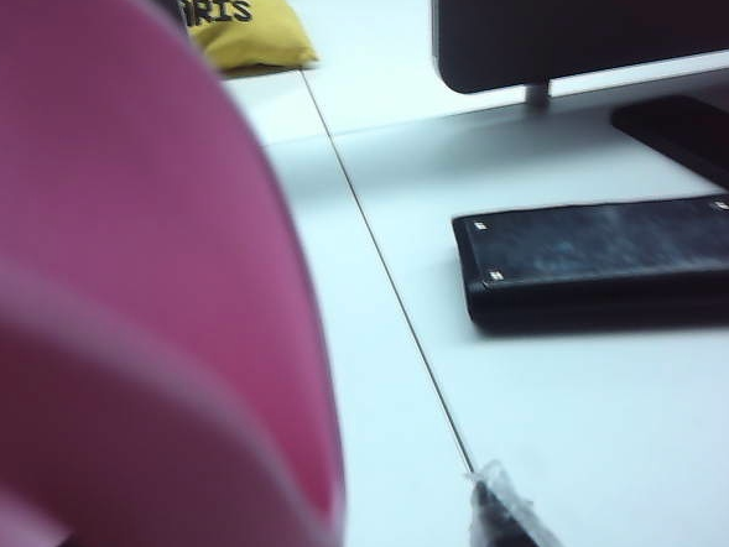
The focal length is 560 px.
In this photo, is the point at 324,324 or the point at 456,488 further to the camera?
the point at 324,324

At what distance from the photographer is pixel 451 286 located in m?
0.335

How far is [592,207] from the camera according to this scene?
1.104 ft

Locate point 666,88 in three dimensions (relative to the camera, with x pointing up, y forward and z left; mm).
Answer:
(174, 532, -284)

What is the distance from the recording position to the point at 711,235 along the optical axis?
0.306 meters

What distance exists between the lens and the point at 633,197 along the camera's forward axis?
39.3cm

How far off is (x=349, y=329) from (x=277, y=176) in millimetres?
197

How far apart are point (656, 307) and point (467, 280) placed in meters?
0.098

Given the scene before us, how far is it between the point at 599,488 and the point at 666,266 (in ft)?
0.411

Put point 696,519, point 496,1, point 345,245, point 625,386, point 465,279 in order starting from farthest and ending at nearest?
point 496,1 → point 345,245 → point 465,279 → point 625,386 → point 696,519

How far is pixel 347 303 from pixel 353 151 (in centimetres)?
19.9

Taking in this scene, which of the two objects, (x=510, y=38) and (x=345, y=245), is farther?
(x=510, y=38)

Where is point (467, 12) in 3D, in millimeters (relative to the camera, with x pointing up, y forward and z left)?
(215, 466, -85)

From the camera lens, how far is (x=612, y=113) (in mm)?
487

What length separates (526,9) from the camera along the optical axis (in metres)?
0.474

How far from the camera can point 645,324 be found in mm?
296

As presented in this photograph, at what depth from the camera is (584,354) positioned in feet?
0.931
